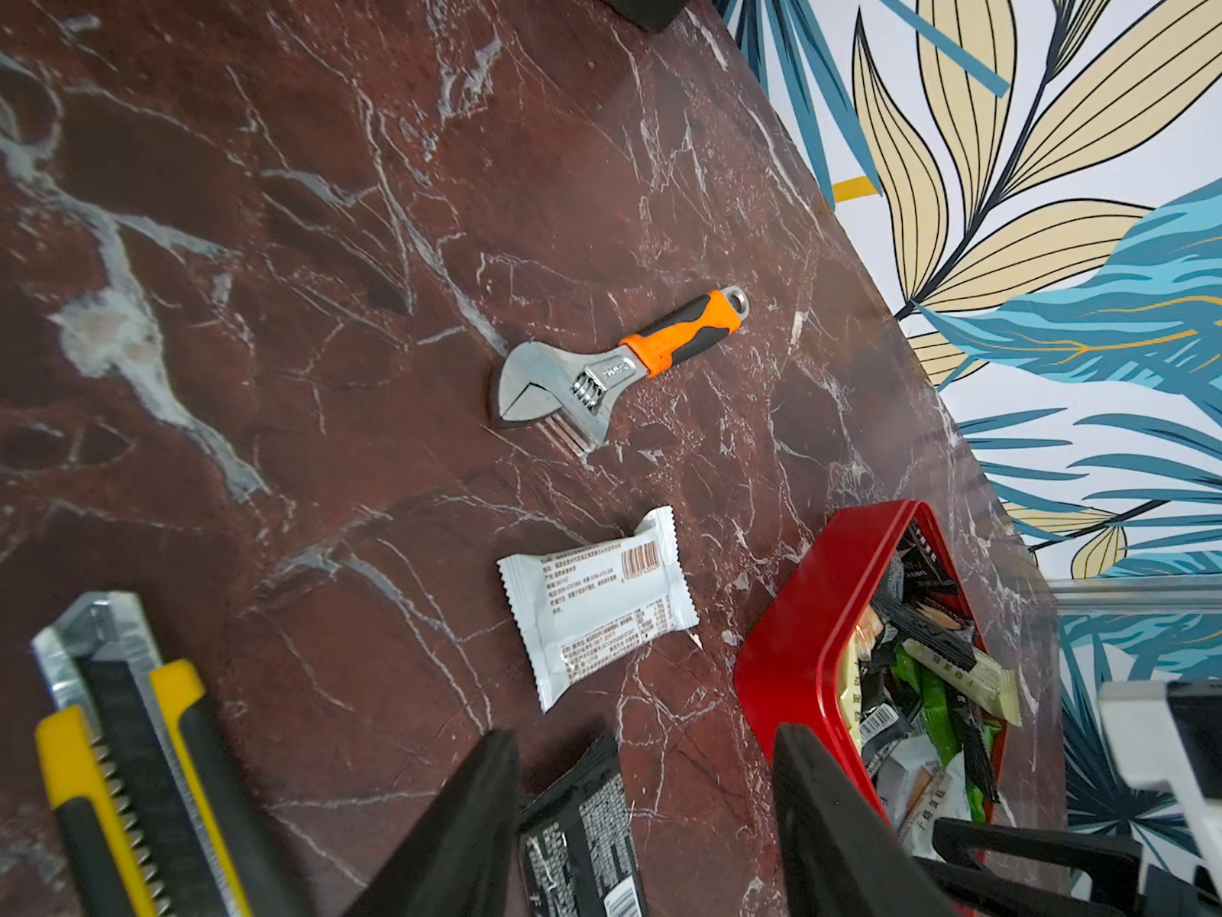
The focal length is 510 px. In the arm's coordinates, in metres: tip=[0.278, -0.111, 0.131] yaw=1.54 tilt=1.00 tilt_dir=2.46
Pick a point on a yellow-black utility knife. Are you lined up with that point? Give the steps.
Yellow-black utility knife: at (169, 845)
Where the gripper would land if lowered vertically: (407, 681)
Error right in the image ≈ -0.057 m
Error up in the image ≈ -0.031 m
Image right, in the arm's axes = (cos(yaw), sin(yaw)) = (cos(1.54), sin(1.54)) = (0.031, 1.000)
Image up, in the arm's axes = (-sin(yaw), cos(yaw)) = (-1.000, 0.031)
Move = error right × image right + error up × image up = -0.057 × (0.031, 1.000) + (-0.031) × (-1.000, 0.031) = (0.029, -0.058) m
Goal = tip + move = (0.278, -0.111) + (0.029, -0.058) = (0.307, -0.169) m
Distance to move = √(0.029² + (-0.058)²) = 0.065 m
Lined up (within 0.02 m)? 0.065 ≥ 0.02, so no
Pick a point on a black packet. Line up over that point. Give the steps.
Black packet: at (577, 851)
Where the gripper would land if lowered vertically: (407, 681)
Error right in the image ≈ 0.063 m
Error up in the image ≈ -0.060 m
Image right, in the arm's axes = (cos(yaw), sin(yaw)) = (cos(1.54), sin(1.54)) = (0.031, 1.000)
Image up, in the arm's axes = (-sin(yaw), cos(yaw)) = (-1.000, 0.031)
Move = error right × image right + error up × image up = 0.063 × (0.031, 1.000) + (-0.060) × (-1.000, 0.031) = (0.062, 0.061) m
Goal = tip + move = (0.278, -0.111) + (0.062, 0.061) = (0.340, -0.050) m
Distance to move = √(0.062² + 0.061²) = 0.087 m
Lined up before moving (within 0.02 m)? 0.087 ≥ 0.02, so no
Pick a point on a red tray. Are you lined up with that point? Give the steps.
Red tray: at (791, 651)
Where the gripper would land if lowered vertically: (407, 681)
Error right in the image ≈ 0.178 m
Error up in the image ≈ 0.002 m
Image right, in the arm's axes = (cos(yaw), sin(yaw)) = (cos(1.54), sin(1.54)) = (0.031, 1.000)
Image up, in the arm's axes = (-sin(yaw), cos(yaw)) = (-1.000, 0.031)
Move = error right × image right + error up × image up = 0.178 × (0.031, 1.000) + 0.002 × (-1.000, 0.031) = (0.004, 0.178) m
Goal = tip + move = (0.278, -0.111) + (0.004, 0.178) = (0.282, 0.067) m
Distance to move = √(0.004² + 0.178²) = 0.178 m
Lined up (within 0.02 m)? 0.178 ≥ 0.02, so no
